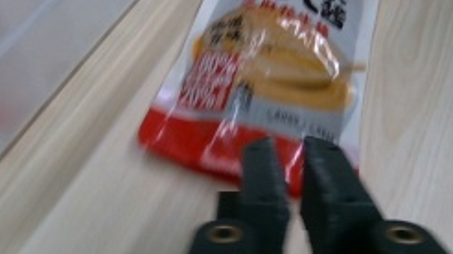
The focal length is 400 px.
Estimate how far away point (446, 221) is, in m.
0.17
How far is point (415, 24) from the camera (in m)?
0.23
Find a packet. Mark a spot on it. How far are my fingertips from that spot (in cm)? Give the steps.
Where the fingertips would meet: at (288, 172), depth ≈ 11.4 cm
Packet: at (266, 80), depth ≈ 17.0 cm
Ahead = object depth − fingertip depth = 17.0 − 11.4 = 5.6 cm
Right of the fingertips ≈ -0.5 cm
Down from the fingertips ≈ -3.5 cm
Straight-line distance = √(ahead² + right² + down²) = √(5.6² + (-0.5)² + (-3.5)²) = 6.6 cm
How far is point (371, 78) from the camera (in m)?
0.21
